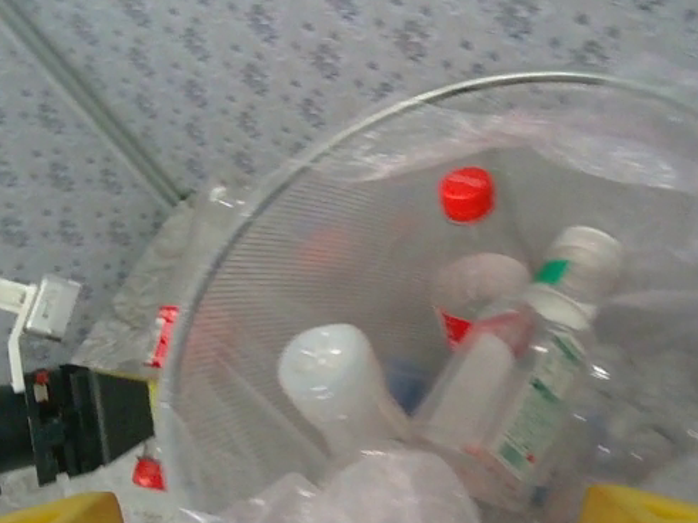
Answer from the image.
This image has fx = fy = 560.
1. Where the red cap at (468, 188) is the reference, is the white-capped bottle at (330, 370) right or left of it in the photo?
left
2. To get to the red cap at (468, 188), does the white-capped bottle need to travel up or down in the frame?
up
3. would the gripper's fingertips end up short of the red cap at (468, 188) after going 10 cm forward? Answer yes or no.
yes
